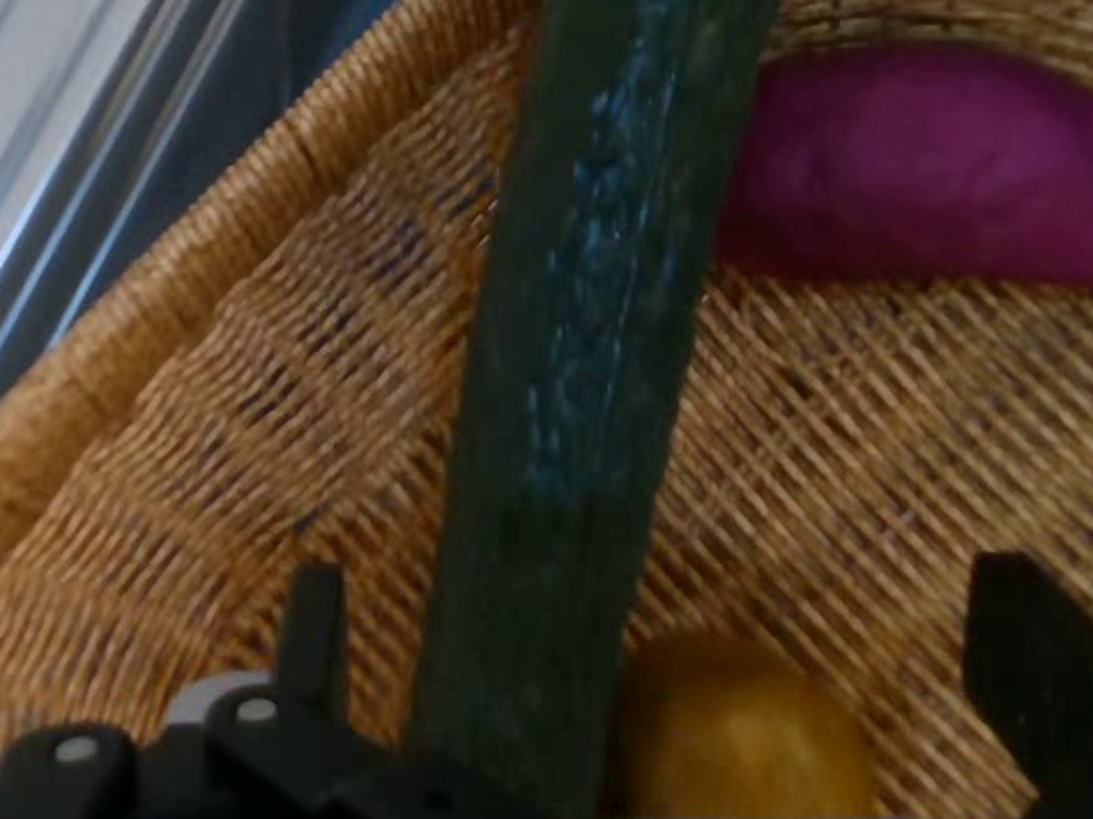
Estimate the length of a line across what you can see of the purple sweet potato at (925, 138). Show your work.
Physical span ~ 4.5 cm
Endpoints: (921, 274), (928, 44)
Span in pixels = sqrt((928 - 921)**2 + (274 - 44)**2) = 230 px
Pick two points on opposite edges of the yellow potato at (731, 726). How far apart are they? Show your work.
Physical span ~ 4.7 cm
Endpoints: (619, 724), (863, 730)
Span in pixels = sqrt((863 - 619)**2 + (730 - 724)**2) = 244 px
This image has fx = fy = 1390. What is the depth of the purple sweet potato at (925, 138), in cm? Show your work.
Distance from the camera = focal length * physical span / span in pixels = 1390 * 4.5 / 230 = 27.2 cm
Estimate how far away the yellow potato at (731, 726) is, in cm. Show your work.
Distance from the camera = focal length * physical span / span in pixels = 1390 * 4.7 / 244 = 26.8 cm
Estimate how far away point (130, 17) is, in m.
0.424
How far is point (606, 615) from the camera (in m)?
0.237
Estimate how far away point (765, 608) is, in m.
0.300
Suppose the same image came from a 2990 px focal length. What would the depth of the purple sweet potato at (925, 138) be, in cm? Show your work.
Distance from the camera = focal length * physical span / span in pixels = 2990 * 4.5 / 230 = 58.5 cm
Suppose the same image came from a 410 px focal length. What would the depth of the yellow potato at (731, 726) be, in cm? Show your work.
Distance from the camera = focal length * physical span / span in pixels = 410 * 4.7 / 244 = 7.9 cm
